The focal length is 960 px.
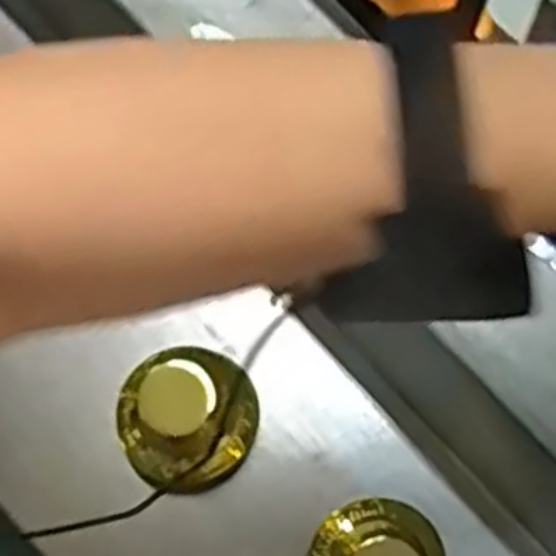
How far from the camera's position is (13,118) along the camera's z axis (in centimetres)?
24.2

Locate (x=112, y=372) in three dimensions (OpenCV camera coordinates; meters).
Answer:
(-0.126, 0.073, 0.747)

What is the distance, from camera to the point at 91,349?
2.446 ft

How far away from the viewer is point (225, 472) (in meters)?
0.712

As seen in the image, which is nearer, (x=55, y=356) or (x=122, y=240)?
(x=122, y=240)

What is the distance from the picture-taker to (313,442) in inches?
28.40

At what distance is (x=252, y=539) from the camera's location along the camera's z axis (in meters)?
0.711

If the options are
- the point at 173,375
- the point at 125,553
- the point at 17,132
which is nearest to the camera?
the point at 17,132

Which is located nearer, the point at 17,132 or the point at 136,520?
the point at 17,132

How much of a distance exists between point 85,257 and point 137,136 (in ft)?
0.107

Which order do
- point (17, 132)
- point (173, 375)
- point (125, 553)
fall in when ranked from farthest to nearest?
point (125, 553), point (173, 375), point (17, 132)

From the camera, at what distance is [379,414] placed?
2.342 ft

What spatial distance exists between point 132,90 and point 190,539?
519mm

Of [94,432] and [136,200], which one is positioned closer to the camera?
[136,200]

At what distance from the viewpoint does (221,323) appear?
2.441 ft

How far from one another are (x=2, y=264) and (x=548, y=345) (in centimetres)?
37.0

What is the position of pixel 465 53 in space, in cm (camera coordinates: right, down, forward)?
(5.2, -6.2, 27.0)

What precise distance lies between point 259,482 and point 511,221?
49.4 cm

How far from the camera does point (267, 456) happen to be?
0.722 meters

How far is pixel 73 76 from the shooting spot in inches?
9.87

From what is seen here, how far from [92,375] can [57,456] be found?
0.216ft

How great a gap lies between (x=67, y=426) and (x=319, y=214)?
52.7 centimetres

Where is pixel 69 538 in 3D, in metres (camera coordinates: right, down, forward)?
(-0.152, 0.190, 0.704)
